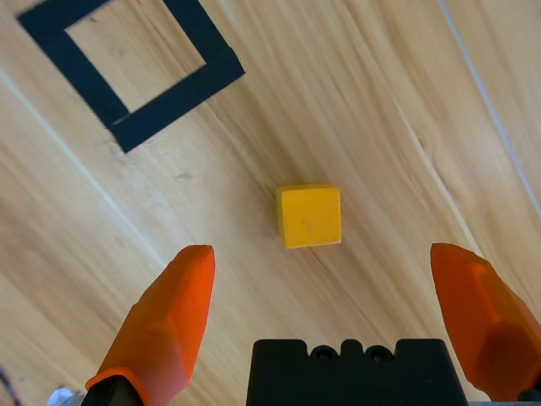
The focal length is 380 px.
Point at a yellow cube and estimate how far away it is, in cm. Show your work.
Position in the image: (309, 215)
Endpoints: (278, 217), (340, 214)
Apparent size = √((340 - 278)² + (217 - 214)²) = 62 px
Actual size ≈ 4.3 cm
Distance = focal length · actual size / apparent size = 380 · 4.3 / 62 = 26.4 cm
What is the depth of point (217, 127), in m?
0.271
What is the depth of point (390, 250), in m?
0.317
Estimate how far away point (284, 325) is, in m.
0.312
